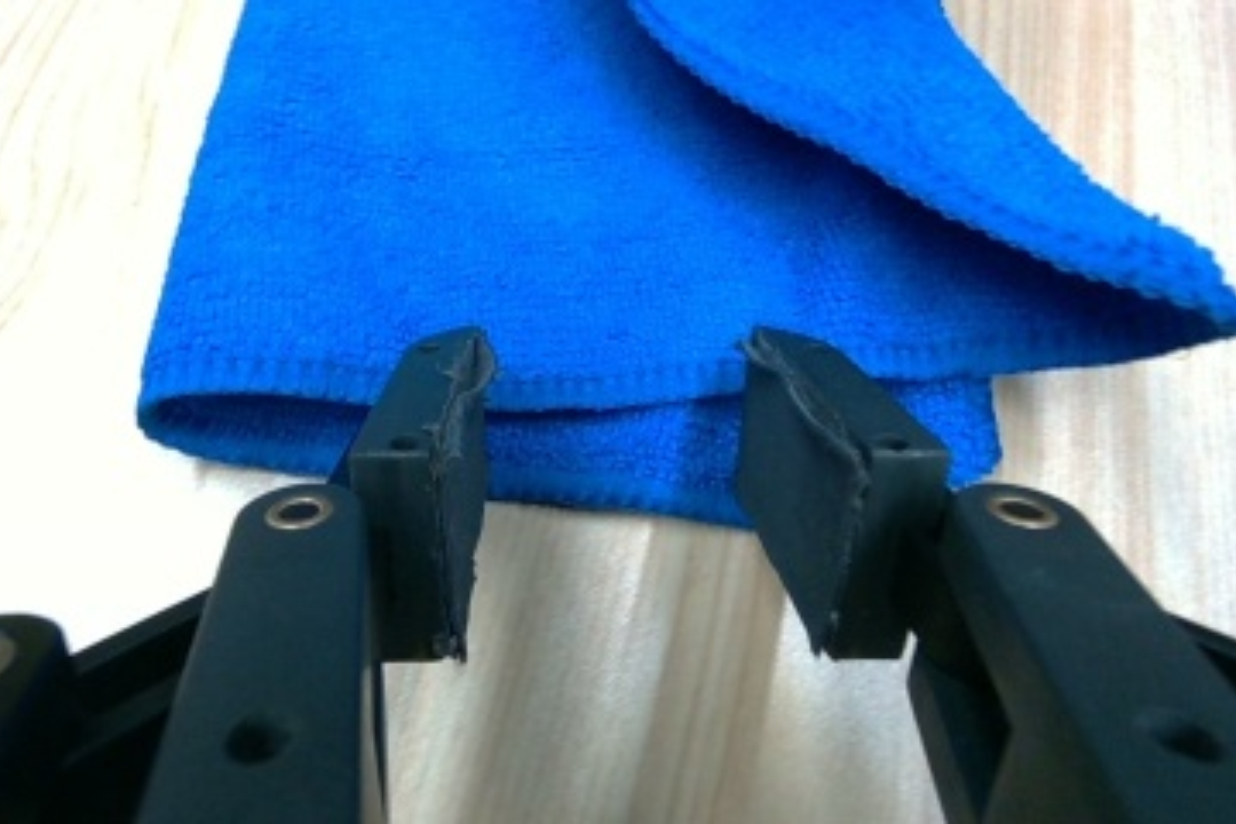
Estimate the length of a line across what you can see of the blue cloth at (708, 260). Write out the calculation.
Actual size ~ 12.6 cm
Edges: (173, 260), (1213, 260)
Size in pixels = 1213 - 173 = 1040 px
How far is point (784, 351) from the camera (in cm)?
8.9
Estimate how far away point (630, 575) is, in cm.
10.4
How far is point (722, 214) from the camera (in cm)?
11.2
